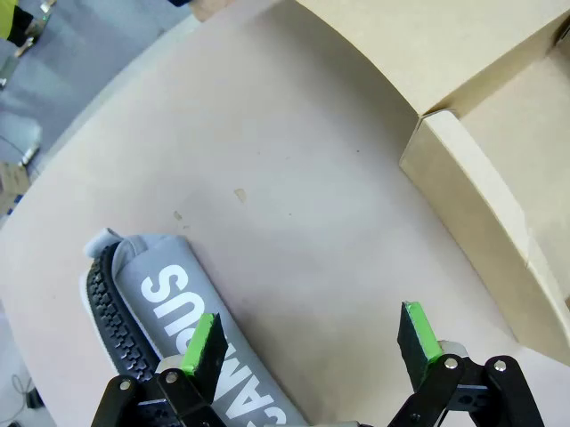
Operator: depth of the spot at pixel (323,73)
[cm] No need to be exact.
Robot: 27 cm.
Operator: Give the 3D distance separating the spot at pixel (530,17) and the spot at pixel (323,73). [cm] No need to be exact.
Robot: 19 cm.
Operator: What distance is the spot at pixel (546,358) from the camera at, in cm? No need to be exact.
Robot: 19 cm.
Operator: Estimate the real-world distance between the spot at pixel (348,161) and the spot at pixel (88,189). [cm] No need to be exact.
Robot: 26 cm.
